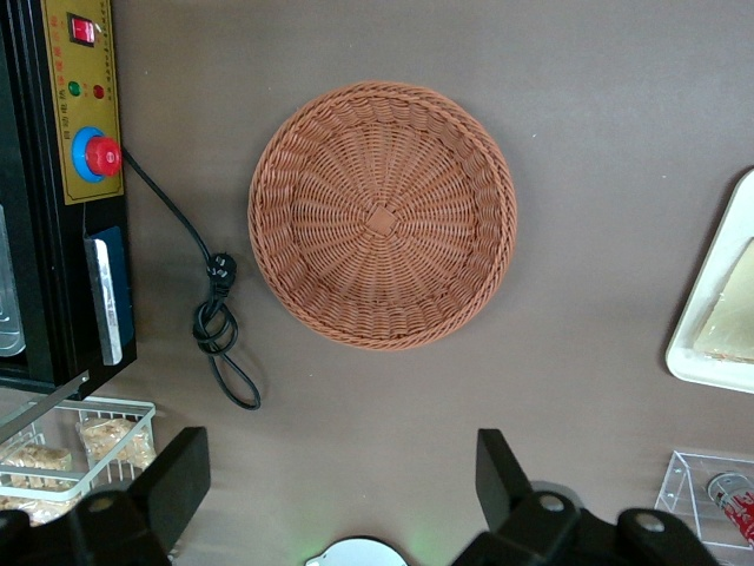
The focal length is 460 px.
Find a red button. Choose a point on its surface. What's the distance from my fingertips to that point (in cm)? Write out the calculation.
Where the fingertips would meet: pixel (346, 435), depth ≈ 16.3 cm
Red button: pixel (101, 155), depth ≈ 47.8 cm
Ahead = object depth - fingertip depth = 47.8 - 16.3 = 31.5 cm
Right of the fingertips ≈ -28.1 cm
Down from the fingertips ≈ -19.4 cm
Distance = sqrt(ahead^2 + right^2 + down^2) = sqrt(31.5^2 + (-28.1)^2 + (-19.4)^2) = 46.5 cm
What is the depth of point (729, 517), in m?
0.577
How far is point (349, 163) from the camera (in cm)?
51.8
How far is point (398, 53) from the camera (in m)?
0.490
